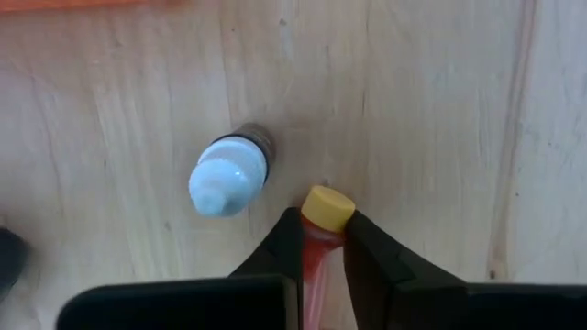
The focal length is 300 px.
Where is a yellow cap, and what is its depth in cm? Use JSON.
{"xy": [326, 207], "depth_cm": 8.9}
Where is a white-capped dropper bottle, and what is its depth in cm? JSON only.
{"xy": [237, 188], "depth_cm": 6.7}
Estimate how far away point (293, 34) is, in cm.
8.4
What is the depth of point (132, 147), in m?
0.095
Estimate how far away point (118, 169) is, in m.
0.097
